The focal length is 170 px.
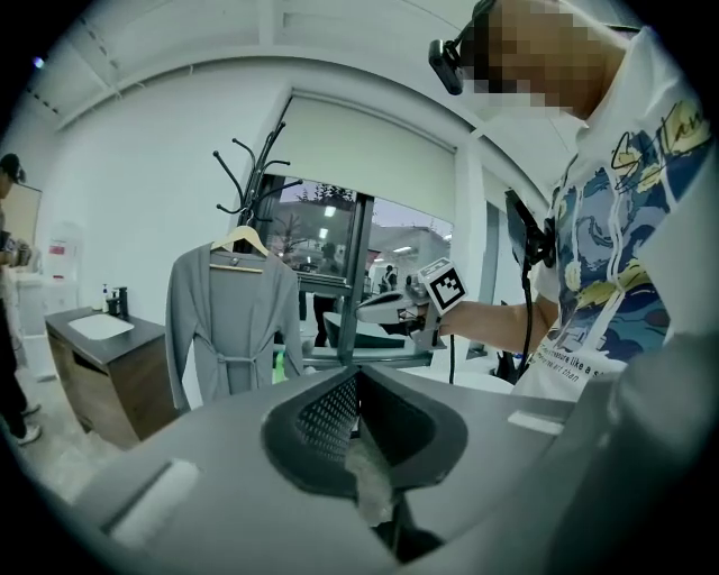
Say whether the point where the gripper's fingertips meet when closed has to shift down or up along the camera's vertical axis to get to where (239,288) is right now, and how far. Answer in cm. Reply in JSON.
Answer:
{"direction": "up", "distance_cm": 4.4}

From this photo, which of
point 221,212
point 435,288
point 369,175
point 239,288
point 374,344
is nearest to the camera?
point 435,288

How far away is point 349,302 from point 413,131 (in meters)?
1.487

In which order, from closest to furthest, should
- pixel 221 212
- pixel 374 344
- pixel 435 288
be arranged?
1. pixel 435 288
2. pixel 221 212
3. pixel 374 344

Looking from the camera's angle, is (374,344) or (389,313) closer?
(389,313)

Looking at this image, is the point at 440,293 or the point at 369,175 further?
the point at 369,175

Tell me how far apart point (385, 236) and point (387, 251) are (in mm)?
112

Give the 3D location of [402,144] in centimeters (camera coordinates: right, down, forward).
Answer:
(33.3, -110.1, 107.7)

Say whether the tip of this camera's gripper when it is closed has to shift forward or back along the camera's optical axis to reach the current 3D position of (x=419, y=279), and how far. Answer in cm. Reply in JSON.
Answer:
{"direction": "forward", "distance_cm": 19.4}

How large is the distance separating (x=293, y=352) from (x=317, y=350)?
0.772 metres

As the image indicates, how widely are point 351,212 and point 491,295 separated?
6.121ft

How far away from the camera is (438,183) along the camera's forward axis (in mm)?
1192

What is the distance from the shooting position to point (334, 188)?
1119mm

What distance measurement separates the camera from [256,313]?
553 millimetres

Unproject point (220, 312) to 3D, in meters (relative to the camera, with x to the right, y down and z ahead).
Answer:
(-0.486, 0.096, 0.492)

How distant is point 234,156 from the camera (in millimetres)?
658

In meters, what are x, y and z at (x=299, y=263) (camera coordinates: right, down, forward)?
(-0.412, -0.150, 1.113)

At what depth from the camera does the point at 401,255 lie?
4.327ft

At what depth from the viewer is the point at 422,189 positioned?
3.792 feet

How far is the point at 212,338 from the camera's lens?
18.85 inches

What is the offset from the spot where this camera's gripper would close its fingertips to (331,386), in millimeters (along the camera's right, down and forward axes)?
(-22, -2, -32)

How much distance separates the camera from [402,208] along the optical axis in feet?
4.144

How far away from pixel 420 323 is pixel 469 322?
94 millimetres

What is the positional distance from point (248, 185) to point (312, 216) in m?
0.576

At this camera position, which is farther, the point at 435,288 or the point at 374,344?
the point at 374,344

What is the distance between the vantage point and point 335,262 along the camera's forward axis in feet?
3.816

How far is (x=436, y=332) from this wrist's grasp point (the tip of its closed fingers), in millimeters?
229
